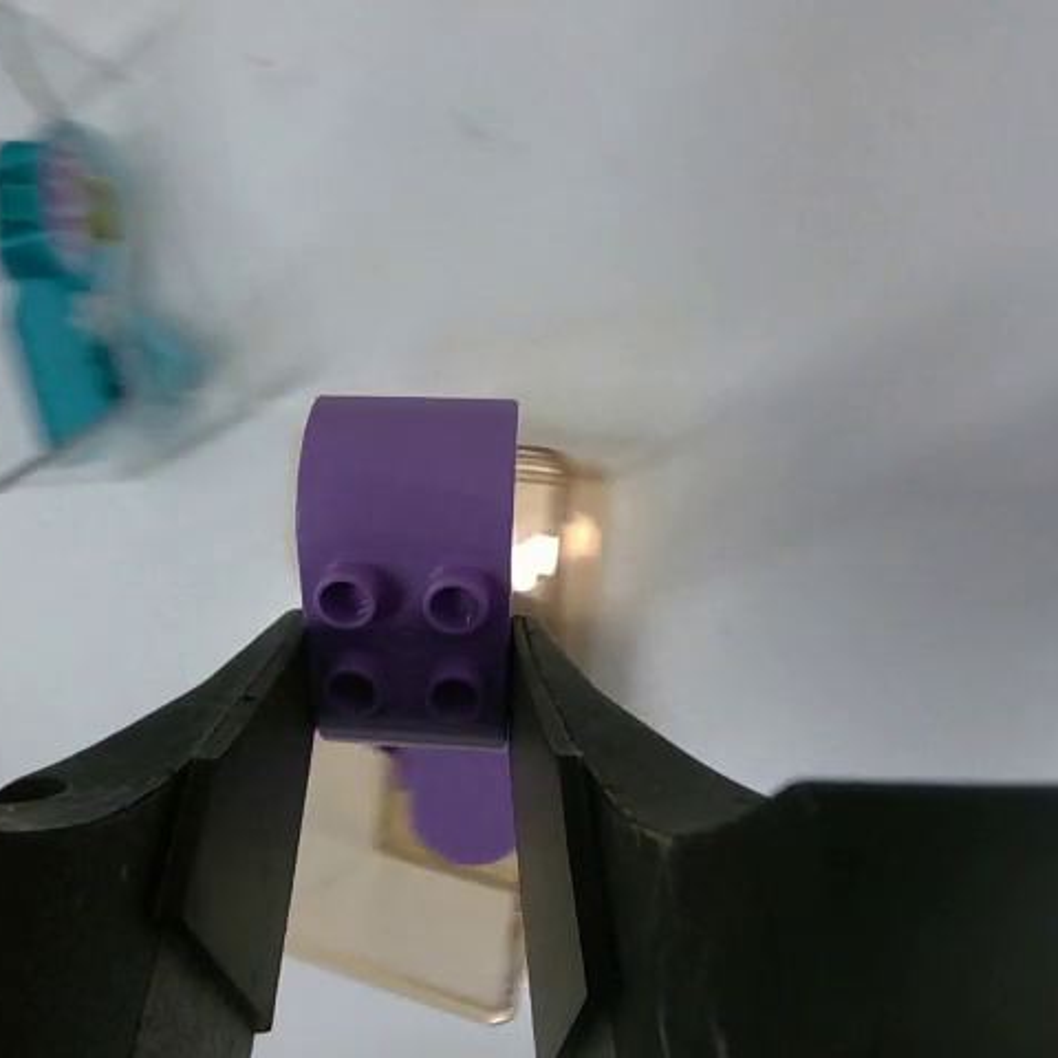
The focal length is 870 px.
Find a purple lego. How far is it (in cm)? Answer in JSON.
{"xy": [404, 474], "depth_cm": 13.0}
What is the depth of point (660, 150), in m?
0.272
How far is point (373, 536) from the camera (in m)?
0.131
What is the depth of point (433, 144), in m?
0.301
